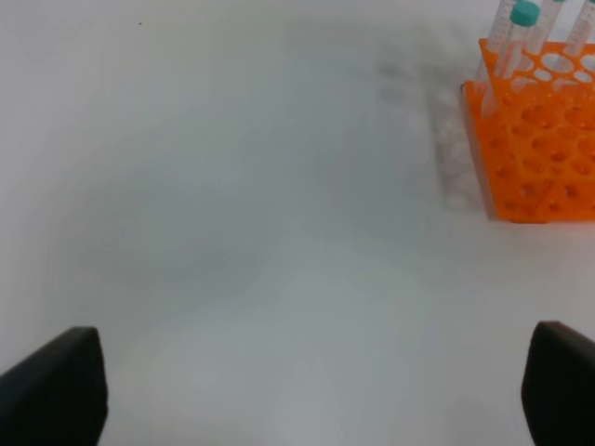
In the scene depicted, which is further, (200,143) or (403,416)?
(200,143)

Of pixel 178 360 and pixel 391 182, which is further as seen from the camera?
pixel 391 182

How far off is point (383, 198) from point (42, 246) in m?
0.27

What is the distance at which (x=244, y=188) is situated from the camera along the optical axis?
0.47m

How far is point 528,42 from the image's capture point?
494mm

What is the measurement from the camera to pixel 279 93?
1.770 feet

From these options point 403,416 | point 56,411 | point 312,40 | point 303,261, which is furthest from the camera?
point 312,40

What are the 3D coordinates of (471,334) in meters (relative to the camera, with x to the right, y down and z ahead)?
(0.118, 0.076, 0.397)

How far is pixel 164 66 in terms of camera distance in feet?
1.81

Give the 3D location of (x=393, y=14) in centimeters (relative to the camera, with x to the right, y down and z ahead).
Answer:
(10.1, -23.5, 63.0)

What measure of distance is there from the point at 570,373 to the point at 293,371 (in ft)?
0.94

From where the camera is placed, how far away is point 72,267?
410 mm

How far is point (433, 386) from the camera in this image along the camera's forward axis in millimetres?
372

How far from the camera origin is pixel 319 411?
0.36m

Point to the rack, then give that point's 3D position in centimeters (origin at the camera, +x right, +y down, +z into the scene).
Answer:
[539, 139], at (19.0, -6.9, 45.6)

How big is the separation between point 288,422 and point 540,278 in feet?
0.72

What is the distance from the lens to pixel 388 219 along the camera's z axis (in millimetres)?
454

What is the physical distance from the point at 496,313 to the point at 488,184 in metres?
0.12
